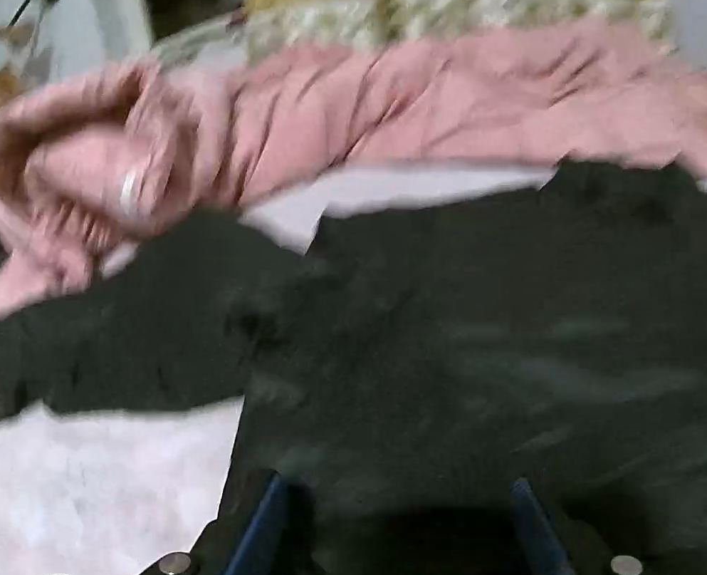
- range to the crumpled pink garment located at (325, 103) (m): 0.551
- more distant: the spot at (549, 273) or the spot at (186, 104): spot at (186, 104)
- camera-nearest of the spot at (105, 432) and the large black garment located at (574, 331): large black garment located at (574, 331)
